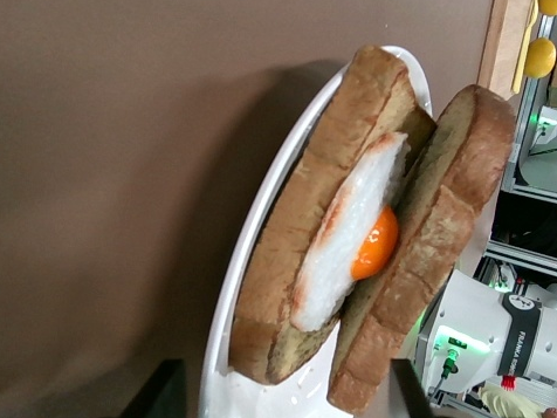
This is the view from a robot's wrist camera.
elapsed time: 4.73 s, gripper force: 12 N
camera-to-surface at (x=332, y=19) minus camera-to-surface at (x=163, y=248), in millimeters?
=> 55 mm
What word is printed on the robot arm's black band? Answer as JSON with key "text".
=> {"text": "FRANKA"}
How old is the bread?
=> I can't tell the bread's age from a photo.
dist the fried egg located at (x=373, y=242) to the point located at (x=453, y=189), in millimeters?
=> 35 mm
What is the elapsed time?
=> 4.73 s
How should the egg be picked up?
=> Gently, without squeezing the yolk.
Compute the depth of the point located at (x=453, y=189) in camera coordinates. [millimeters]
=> 158 mm
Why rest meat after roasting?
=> Resting lets the juices redistribute, so the meat stays moist when cut.
